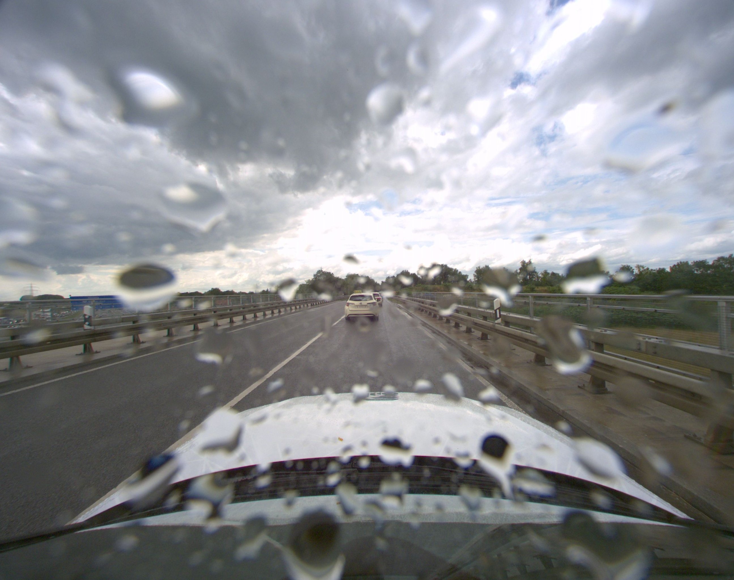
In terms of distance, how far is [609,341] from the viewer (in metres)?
3.50

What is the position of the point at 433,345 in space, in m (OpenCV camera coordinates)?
(1.67, 1.54, 7.49)

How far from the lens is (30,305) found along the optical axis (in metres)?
8.28

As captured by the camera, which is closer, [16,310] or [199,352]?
[199,352]

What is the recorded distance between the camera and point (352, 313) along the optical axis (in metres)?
13.5

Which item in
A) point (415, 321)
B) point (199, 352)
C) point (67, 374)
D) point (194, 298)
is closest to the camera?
point (67, 374)

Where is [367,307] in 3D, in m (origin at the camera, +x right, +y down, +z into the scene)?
(-0.23, 0.96, 13.61)

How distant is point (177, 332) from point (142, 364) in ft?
15.9

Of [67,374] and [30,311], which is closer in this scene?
[67,374]

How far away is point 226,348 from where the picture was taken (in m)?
7.56

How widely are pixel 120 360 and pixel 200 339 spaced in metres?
2.73

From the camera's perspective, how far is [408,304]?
1039 inches

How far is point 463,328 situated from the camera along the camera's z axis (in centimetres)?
988

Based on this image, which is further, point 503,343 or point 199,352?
point 199,352

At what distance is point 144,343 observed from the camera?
8092mm

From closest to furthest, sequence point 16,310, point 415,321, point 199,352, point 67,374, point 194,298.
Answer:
point 67,374, point 199,352, point 16,310, point 415,321, point 194,298

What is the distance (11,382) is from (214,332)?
5.79m

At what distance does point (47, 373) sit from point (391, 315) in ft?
45.6

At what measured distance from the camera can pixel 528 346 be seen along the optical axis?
16.1 ft

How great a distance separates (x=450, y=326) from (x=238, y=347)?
24.4 ft

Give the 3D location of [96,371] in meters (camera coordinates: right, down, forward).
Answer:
(-5.52, 1.63, 5.50)

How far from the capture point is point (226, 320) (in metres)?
14.7

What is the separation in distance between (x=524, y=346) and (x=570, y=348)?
127 centimetres
